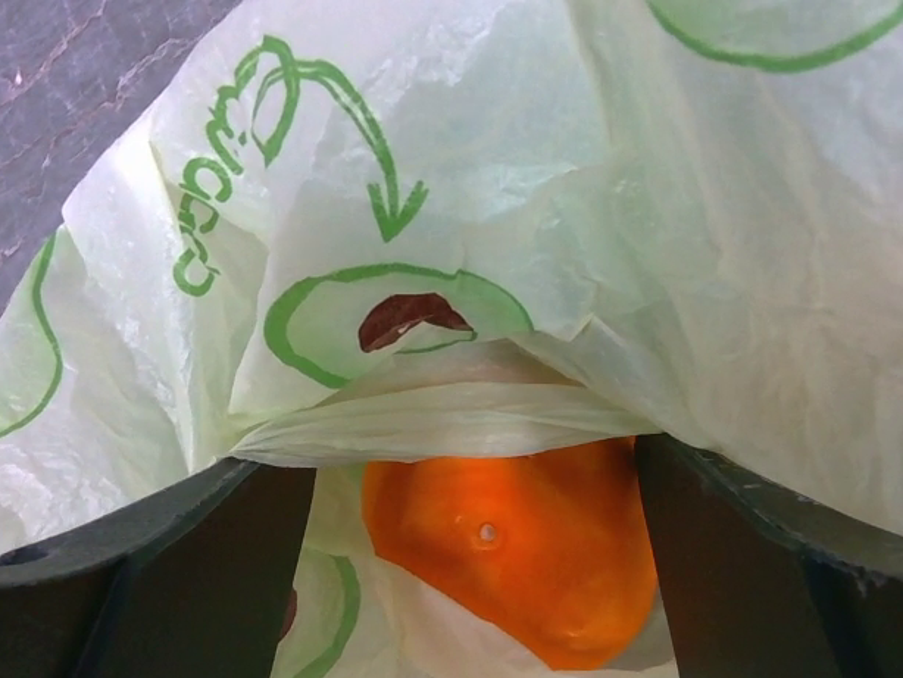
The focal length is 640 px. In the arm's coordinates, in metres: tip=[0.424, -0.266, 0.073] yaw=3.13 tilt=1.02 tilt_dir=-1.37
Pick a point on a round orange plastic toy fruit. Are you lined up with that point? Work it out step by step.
Round orange plastic toy fruit: pixel (514, 530)
Where the gripper would land if lowered straight down: (475, 433)
Error right in the picture ≈ 0.013 m
Error up in the picture ≈ -0.020 m
Picture right, in the arm's axes = (cos(yaw), sin(yaw)) = (cos(3.13), sin(3.13)) = (-1.000, 0.012)
Picture up, in the arm's axes = (-sin(yaw), cos(yaw)) = (-0.012, -1.000)
Move = error right × picture right + error up × picture up = 0.013 × (-1.000, 0.012) + (-0.020) × (-0.012, -1.000) = (-0.013, 0.020) m
Goal = tip + move = (0.424, -0.266) + (-0.013, 0.020) = (0.411, -0.246) m
Distance to move = √((-0.013)² + 0.020²) = 0.024 m
Lined up (within 0.02 m)? 0.024 ≥ 0.02, so no
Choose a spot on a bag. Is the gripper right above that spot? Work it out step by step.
Bag: pixel (497, 227)
Where the gripper would land if lowered straight down: (475, 433)
Error right in the picture ≈ 0.018 m
Error up in the picture ≈ 0.037 m
Picture right, in the arm's axes = (cos(yaw), sin(yaw)) = (cos(3.13), sin(3.13)) = (-1.000, 0.012)
Picture up, in the arm's axes = (-sin(yaw), cos(yaw)) = (-0.012, -1.000)
Move = error right × picture right + error up × picture up = 0.018 × (-1.000, 0.012) + 0.037 × (-0.012, -1.000) = (-0.018, -0.037) m
Goal = tip + move = (0.424, -0.266) + (-0.018, -0.037) = (0.406, -0.303) m
Distance to move = √((-0.018)² + (-0.037)²) = 0.041 m
Lined up (within 0.02 m)? 0.041 ≥ 0.02, so no
